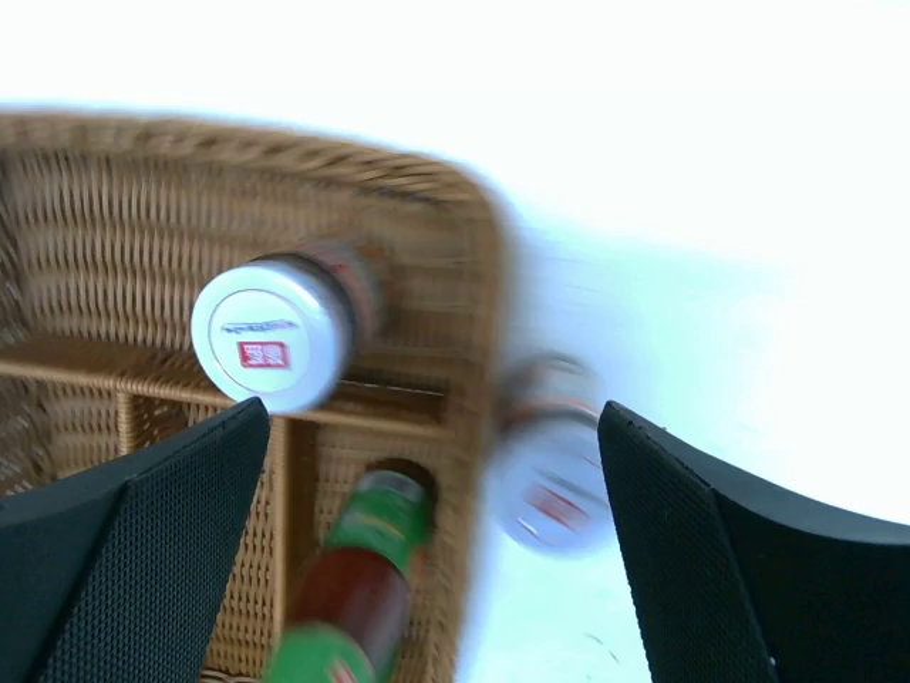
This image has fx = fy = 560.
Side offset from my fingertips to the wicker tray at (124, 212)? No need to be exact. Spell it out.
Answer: eighteen centimetres to the left
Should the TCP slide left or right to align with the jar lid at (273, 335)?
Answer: left
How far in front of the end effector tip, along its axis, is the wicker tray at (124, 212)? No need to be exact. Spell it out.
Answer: seventeen centimetres
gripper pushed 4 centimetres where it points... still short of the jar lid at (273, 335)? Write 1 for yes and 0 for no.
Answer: 1
